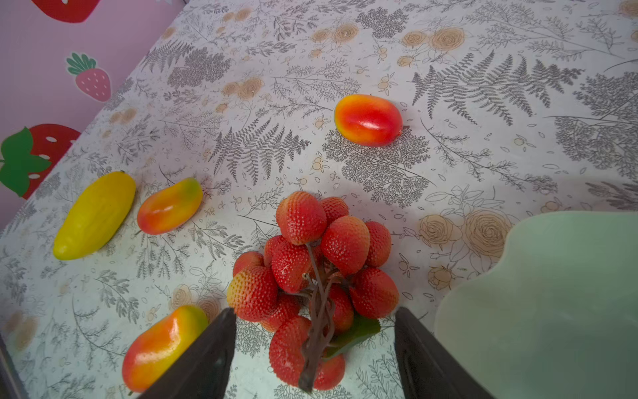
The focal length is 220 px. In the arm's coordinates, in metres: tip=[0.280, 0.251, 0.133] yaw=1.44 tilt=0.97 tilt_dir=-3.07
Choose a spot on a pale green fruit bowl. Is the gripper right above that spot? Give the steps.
Pale green fruit bowl: pixel (559, 297)
Going straight down, the gripper lands at: (345, 320)
Offset right in the picture ≈ 0.145 m
Offset up in the picture ≈ 0.012 m
Picture right, in the arm's axes = (cos(yaw), sin(yaw)) = (cos(1.44), sin(1.44)) = (0.130, 0.991)
Picture up, in the arm's axes = (-sin(yaw), cos(yaw)) = (-0.991, 0.130)
Move = offset right × picture right + offset up × picture up = 0.145 × (0.130, 0.991) + 0.012 × (-0.991, 0.130) = (0.007, 0.145) m
Target = tip + move = (0.280, 0.251) + (0.007, 0.145) = (0.287, 0.396) m
Length of the move = √(0.007² + 0.145²) = 0.145 m
Lined up (within 0.02 m)? 0.145 ≥ 0.02, so no
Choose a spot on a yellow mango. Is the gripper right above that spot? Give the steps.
Yellow mango: pixel (95, 213)
Going straight down, the gripper lands at: (345, 320)
Offset right in the picture ≈ -0.326 m
Offset up in the picture ≈ 0.118 m
Picture right, in the arm's axes = (cos(yaw), sin(yaw)) = (cos(1.44), sin(1.44)) = (0.130, 0.991)
Picture up, in the arm's axes = (-sin(yaw), cos(yaw)) = (-0.991, 0.130)
Move = offset right × picture right + offset up × picture up = -0.326 × (0.130, 0.991) + 0.118 × (-0.991, 0.130) = (-0.159, -0.308) m
Target = tip + move = (0.280, 0.251) + (-0.159, -0.308) = (0.121, -0.057) m
Length of the move = √((-0.159)² + (-0.308)²) = 0.347 m
Lined up (within 0.02 m)? 0.347 ≥ 0.02, so no
